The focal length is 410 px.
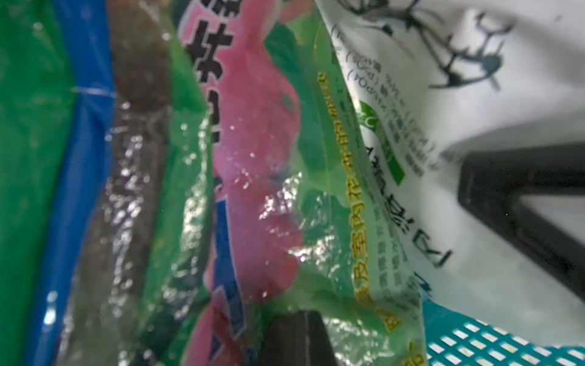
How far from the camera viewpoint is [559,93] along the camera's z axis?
8.4 cm

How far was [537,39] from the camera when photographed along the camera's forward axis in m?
0.077

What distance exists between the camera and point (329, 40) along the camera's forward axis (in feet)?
0.370

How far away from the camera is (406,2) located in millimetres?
85

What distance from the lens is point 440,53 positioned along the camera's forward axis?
0.302ft

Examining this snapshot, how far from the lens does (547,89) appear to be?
8.5cm

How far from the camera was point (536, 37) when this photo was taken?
3.02 inches

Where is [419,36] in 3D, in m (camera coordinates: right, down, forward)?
(0.030, -0.033, 0.092)

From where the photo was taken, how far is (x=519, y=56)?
0.269 ft

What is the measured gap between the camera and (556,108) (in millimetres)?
88

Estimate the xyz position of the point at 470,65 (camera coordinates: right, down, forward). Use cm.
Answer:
(4.1, -2.5, 9.0)
